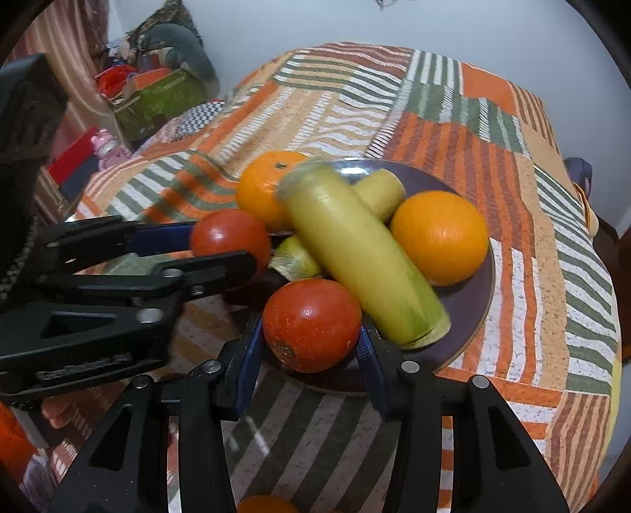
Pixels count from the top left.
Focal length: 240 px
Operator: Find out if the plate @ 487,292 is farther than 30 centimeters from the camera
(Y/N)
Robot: N
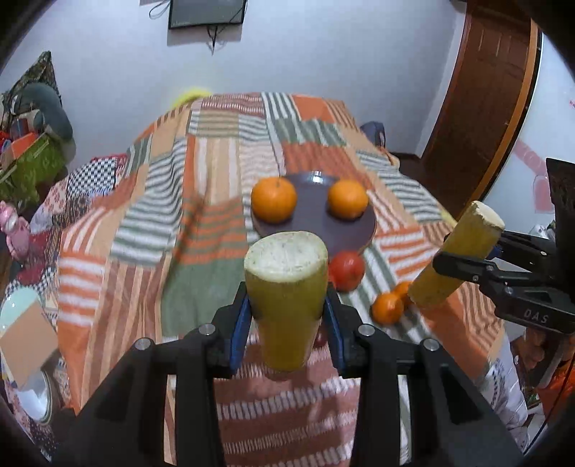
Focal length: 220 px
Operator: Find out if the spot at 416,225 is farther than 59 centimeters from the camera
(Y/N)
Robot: N
